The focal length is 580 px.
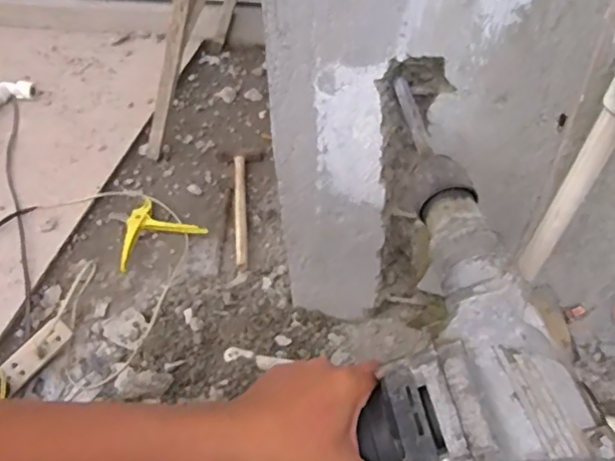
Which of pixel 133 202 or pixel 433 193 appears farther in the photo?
pixel 133 202

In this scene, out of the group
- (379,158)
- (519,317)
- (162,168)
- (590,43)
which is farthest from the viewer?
(162,168)

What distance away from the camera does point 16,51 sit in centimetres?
156.8

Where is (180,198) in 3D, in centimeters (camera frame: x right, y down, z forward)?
(-25.8, -6.5, 116.4)

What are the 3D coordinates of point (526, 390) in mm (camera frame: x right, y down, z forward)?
(137, 100, 370)

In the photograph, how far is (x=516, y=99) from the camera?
57.8cm

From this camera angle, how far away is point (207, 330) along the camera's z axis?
929 mm

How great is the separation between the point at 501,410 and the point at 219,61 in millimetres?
1360

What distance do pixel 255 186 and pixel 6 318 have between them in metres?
0.51

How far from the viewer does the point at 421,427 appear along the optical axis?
370 millimetres

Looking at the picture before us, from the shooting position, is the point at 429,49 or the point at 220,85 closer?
the point at 429,49

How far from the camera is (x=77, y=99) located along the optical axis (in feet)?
4.58

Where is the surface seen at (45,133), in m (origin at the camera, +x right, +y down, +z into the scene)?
(-0.590, -0.218, 1.272)

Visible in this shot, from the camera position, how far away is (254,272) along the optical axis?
1.04 meters

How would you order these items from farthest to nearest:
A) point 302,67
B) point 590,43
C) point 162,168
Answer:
point 162,168, point 302,67, point 590,43

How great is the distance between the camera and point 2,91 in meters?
1.36

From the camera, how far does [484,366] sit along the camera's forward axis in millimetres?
386

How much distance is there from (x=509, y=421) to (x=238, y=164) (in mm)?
926

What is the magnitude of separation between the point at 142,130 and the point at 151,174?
0.12 meters

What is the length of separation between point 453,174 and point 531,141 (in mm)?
167

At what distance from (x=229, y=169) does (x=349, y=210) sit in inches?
19.78

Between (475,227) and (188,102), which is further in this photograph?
(188,102)

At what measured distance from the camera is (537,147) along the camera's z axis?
0.61 m
